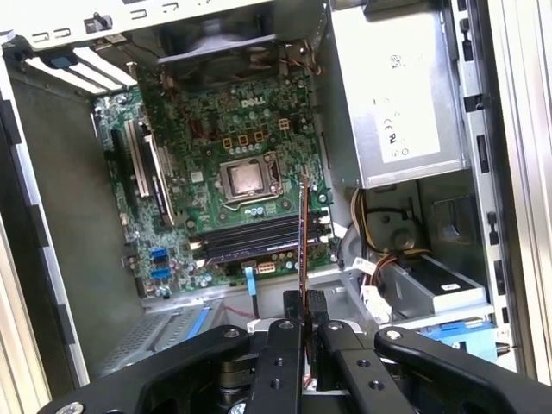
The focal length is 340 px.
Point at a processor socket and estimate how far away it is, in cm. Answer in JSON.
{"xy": [250, 178], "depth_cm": 39.1}
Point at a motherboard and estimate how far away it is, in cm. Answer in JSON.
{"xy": [208, 164], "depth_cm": 39.5}
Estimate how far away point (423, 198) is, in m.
0.398
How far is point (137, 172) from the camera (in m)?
0.382
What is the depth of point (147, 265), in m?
0.407
